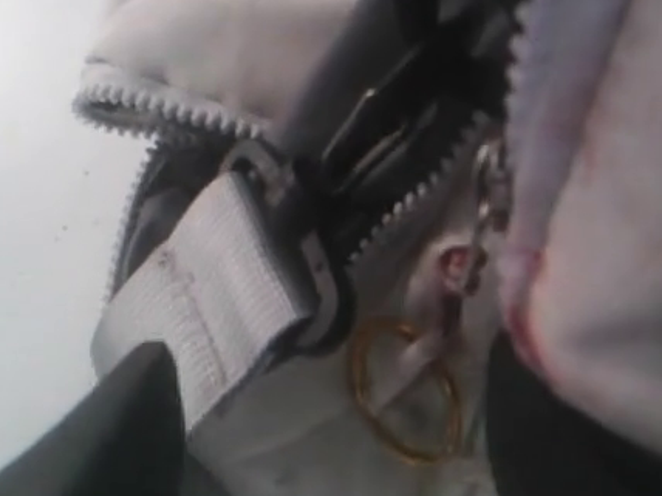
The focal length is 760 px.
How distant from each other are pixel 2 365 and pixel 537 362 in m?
0.182

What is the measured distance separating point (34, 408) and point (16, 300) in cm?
3.3

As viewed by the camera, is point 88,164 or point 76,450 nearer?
point 76,450

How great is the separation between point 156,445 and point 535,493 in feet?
0.163

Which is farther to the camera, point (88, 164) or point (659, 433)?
point (88, 164)

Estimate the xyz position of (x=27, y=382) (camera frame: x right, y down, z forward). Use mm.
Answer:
(-87, 39, 221)

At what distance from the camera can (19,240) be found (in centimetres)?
23.3

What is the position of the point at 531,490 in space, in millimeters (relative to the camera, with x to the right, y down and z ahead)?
(25, 31, 100)

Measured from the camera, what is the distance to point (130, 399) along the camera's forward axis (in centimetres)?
9.9

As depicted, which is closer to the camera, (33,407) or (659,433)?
(659,433)

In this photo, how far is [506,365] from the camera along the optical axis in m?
0.107

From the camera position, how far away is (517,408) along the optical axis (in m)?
0.103

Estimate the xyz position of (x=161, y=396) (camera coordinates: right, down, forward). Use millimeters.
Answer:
(-23, 20, 106)

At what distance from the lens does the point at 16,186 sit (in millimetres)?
238

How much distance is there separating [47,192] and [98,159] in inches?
0.75

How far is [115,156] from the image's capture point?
0.762 ft

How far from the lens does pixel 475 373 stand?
0.169 m

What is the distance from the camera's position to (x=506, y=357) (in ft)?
0.351

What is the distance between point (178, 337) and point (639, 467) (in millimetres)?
88

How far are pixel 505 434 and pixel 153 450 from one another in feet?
0.159

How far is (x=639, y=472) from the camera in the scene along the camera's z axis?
0.260ft
